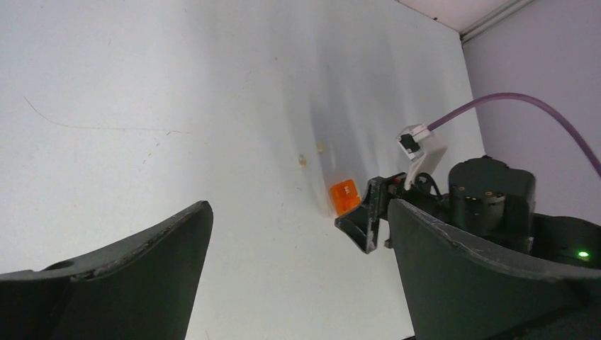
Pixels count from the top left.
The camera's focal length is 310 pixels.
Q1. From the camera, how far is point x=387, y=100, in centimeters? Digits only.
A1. 61.0

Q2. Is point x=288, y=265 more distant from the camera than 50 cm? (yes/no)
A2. no

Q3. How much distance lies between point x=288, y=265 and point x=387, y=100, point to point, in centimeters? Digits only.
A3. 38.2

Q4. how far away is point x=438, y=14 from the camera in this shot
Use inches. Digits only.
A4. 31.8

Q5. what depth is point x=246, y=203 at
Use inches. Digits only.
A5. 15.9

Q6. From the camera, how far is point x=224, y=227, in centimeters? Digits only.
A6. 38.2

